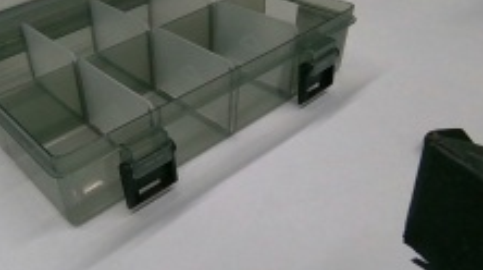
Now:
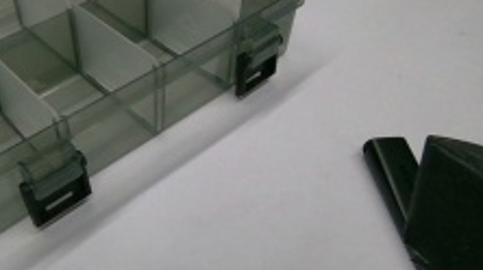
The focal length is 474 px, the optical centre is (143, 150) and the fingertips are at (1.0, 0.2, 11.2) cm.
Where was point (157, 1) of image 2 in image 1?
[221, 26]
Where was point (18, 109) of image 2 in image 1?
[107, 112]
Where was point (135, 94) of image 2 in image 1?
[213, 93]
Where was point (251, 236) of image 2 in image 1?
[326, 215]
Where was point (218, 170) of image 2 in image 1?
[289, 164]
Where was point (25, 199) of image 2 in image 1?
[122, 179]
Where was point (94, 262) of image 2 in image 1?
[185, 237]
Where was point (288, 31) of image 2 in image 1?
[342, 48]
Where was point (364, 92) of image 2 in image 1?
[418, 97]
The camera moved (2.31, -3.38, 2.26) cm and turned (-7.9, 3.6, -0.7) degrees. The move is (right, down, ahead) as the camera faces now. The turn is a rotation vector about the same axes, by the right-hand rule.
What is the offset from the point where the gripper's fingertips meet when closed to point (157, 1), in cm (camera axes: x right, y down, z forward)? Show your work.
In image 1: (221, 26)
Lens distortion: small
With the camera's turn undone = (221, 26) rotated by (7.9, -3.6, 0.7) degrees = (196, -45)
Parallax in y = -45 - 1 = -46 px
Pixels from centre = -45 - 150 = -195 px
Depth = (focal length * move down - pixels from centre * move ahead) / parallax = (474 * (-3.38) - (-195) * 2.26) / (-46) = (-1602.12 - (-440.7)) / (-46) = -1161.42 / (-46) = 25.2 cm
Right of the camera = (x - centre x) * depth / focal length = (157 - 143) * 25.2 / 474 = 0.7 cm
Down from the camera = (y - centre y) * depth / focal length = (1 - 150) * 25.2 / 474 = -7.9 cm
Offset = (right, down, depth) - fingertips = (0.7, -7.9, 25.2) - (1.0, 0.2, 11.2) = (-0.3, -8.1, 14.0) cm
Between the fingers? no
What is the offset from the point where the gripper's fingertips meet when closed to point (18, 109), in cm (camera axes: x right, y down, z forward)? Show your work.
In image 1: (107, 112)
Lens distortion: small
With the camera's turn undone = (107, 112) rotated by (7.9, -3.6, 0.7) degrees = (77, 44)
Parallax in y = 44 - 109 = -65 px
Pixels from centre = 44 - 150 = -106 px
Depth = (focal length * move down - pixels from centre * move ahead) / parallax = (474 * (-3.38) - (-106) * 2.26) / (-65) = (-1602.12 - (-239.56)) / (-65) = -1362.56 / (-65) = 21.0 cm
Right of the camera = (x - centre x) * depth / focal length = (18 - 143) * 21.0 / 474 = -5.5 cm
Down from the camera = (y - centre y) * depth / focal length = (109 - 150) * 21.0 / 474 = -1.8 cm
Offset = (right, down, depth) - fingertips = (-5.5, -1.8, 21.0) - (1.0, 0.2, 11.2) = (-6.5, -2.0, 9.8) cm
Between the fingers? no
